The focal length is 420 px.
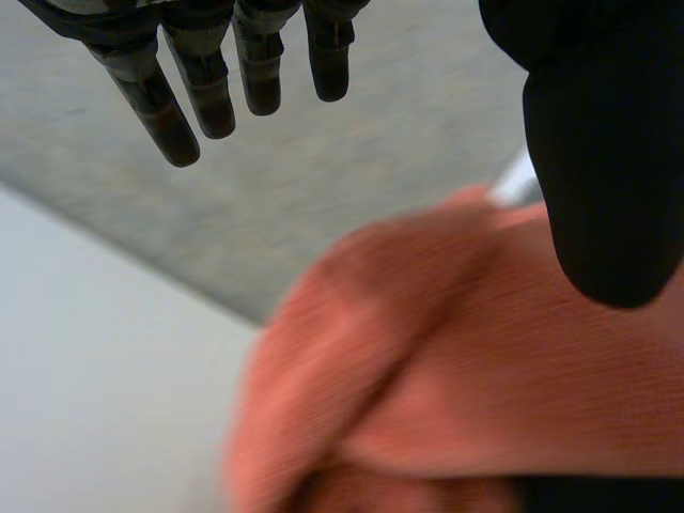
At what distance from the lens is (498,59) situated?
0.503 meters

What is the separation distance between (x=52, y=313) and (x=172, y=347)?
5.25 inches

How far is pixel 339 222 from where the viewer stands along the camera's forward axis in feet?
1.785

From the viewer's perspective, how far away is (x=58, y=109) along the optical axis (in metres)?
0.470

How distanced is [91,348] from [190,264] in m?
0.147

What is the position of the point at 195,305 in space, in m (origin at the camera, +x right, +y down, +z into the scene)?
(-0.193, 0.059, 0.546)

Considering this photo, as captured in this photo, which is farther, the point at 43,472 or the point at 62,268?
the point at 62,268

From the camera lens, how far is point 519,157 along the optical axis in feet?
1.767

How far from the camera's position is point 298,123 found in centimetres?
50.1

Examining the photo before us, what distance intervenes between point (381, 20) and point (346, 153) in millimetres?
153

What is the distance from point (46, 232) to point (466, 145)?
0.523m

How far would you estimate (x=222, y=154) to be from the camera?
503mm

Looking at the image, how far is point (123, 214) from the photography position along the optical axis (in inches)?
20.20

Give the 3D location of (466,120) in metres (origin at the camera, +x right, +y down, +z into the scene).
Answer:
(0.154, -0.174, 0.521)

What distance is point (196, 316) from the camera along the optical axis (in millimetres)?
540

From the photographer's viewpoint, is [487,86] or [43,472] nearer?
[43,472]
